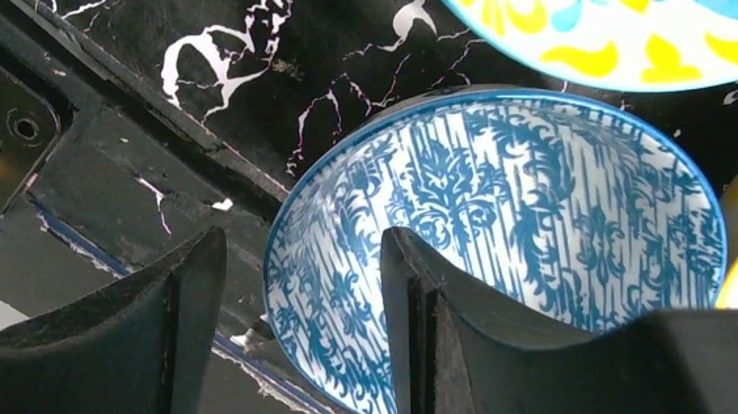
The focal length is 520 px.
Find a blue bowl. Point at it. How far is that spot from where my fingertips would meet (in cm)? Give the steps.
Where the fingertips would meet: pixel (303, 235), depth ≈ 14.9 cm
Blue bowl: pixel (549, 193), depth ≈ 16.7 cm
Forward = object depth - fingertip depth = 16.7 - 14.9 = 1.8 cm
Right of the fingertips ≈ 7.9 cm
Down from the fingertips ≈ -1.2 cm
Straight-line distance = √(forward² + right² + down²) = √(1.8² + 7.9² + (-1.2)²) = 8.2 cm
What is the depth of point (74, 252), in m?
0.214
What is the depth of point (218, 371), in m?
0.242
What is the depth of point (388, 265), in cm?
14.1
